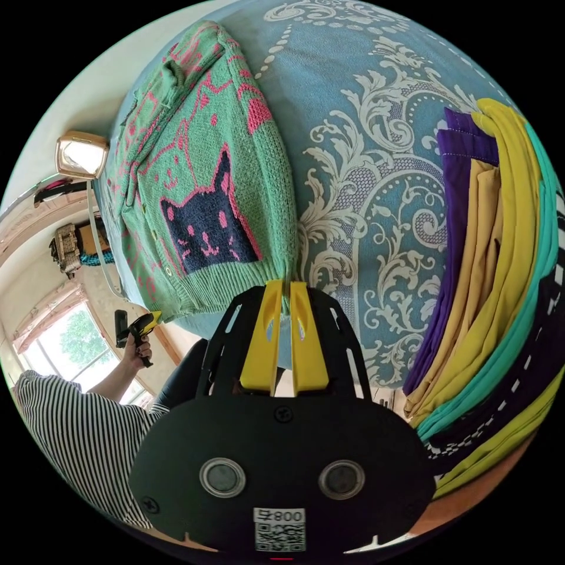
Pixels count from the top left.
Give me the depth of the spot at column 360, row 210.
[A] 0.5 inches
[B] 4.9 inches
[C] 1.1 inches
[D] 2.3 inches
B
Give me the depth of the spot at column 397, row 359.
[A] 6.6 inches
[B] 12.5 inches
A
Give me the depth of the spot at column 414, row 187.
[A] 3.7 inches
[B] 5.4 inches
A
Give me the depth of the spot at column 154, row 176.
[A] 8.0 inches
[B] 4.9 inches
A
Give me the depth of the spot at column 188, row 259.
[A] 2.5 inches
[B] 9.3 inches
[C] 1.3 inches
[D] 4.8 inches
B
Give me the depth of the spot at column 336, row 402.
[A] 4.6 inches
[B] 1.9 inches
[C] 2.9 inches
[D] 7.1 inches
B
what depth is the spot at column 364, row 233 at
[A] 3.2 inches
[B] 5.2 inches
B
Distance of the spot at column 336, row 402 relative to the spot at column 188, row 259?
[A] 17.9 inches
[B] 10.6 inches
B
